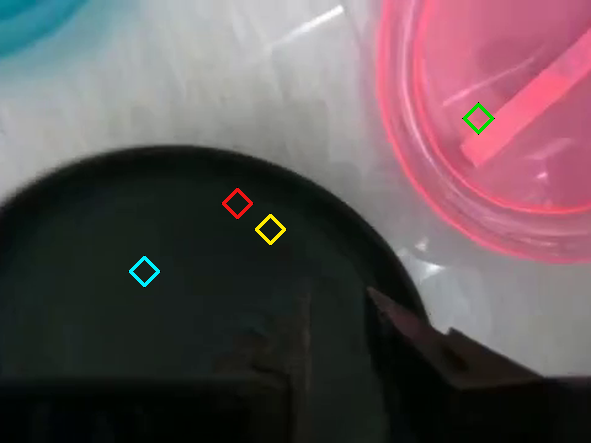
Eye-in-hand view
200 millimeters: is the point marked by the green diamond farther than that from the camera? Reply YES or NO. NO
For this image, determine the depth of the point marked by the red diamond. 155 millimeters
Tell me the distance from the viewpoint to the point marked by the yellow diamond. 158 millimeters
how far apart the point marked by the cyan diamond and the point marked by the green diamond 146 millimeters
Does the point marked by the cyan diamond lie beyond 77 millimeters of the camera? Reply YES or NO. YES
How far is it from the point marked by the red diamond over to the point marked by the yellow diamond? 16 millimeters
